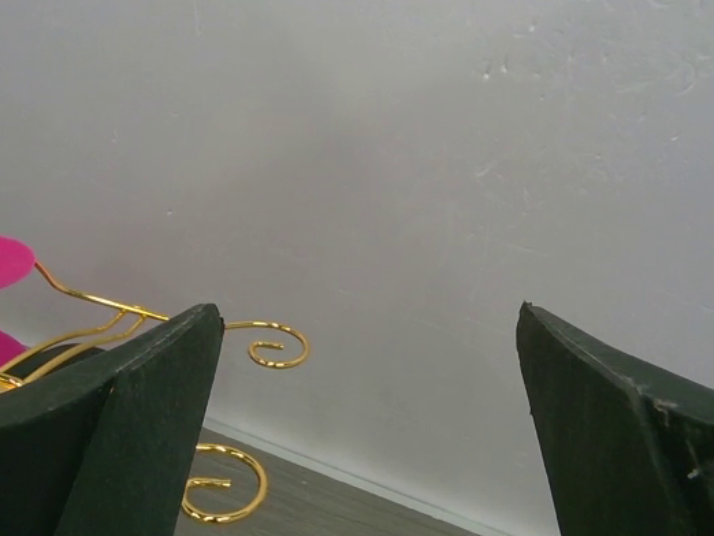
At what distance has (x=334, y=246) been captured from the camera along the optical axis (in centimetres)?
52.7

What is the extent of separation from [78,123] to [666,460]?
1.941 feet

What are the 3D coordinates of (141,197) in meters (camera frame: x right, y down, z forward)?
(-0.222, -0.073, 0.556)

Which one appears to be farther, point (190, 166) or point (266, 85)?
point (190, 166)

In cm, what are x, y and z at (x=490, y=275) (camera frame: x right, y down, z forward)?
(12.5, 0.7, 50.0)

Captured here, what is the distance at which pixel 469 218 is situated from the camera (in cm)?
48.3

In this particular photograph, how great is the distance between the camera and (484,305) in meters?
0.51

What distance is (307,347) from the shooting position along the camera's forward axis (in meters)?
0.56

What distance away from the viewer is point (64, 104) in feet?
1.75

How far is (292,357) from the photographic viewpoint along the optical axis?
1.941ft

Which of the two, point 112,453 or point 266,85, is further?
point 266,85

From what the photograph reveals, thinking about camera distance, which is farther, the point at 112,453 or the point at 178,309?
the point at 178,309

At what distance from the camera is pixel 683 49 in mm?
389

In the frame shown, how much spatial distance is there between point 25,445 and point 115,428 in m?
0.02

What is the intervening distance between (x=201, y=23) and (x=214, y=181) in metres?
0.14

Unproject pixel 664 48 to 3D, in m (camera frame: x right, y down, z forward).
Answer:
(0.233, -0.166, 0.392)

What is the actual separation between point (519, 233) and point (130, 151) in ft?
1.27

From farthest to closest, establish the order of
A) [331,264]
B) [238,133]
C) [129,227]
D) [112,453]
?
[129,227]
[331,264]
[238,133]
[112,453]

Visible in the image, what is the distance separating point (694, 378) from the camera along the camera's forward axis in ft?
1.61

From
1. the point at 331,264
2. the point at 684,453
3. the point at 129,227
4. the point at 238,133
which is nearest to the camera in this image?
the point at 684,453

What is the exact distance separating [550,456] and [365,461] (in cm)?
53.7

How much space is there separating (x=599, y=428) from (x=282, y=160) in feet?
1.45

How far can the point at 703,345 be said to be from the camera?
47.6 cm
